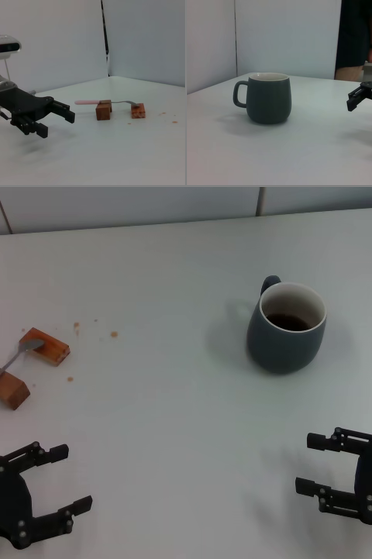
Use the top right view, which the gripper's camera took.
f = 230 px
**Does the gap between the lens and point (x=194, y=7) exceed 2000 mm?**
No.

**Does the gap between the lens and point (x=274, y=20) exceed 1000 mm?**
No.

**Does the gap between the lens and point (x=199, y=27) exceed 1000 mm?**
No.

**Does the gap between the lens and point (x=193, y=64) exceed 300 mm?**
Yes.

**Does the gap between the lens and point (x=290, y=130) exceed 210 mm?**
Yes.

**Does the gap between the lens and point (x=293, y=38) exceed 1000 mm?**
No.

